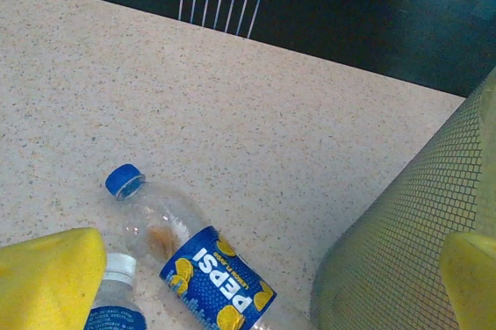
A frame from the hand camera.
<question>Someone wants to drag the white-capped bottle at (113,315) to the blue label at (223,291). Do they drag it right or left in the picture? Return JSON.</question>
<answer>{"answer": "right"}</answer>
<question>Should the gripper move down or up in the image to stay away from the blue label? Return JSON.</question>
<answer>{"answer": "up"}</answer>
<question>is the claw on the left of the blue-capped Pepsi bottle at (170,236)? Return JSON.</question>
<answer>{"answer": false}</answer>
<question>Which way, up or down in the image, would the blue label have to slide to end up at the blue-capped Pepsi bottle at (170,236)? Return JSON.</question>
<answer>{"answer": "up"}</answer>
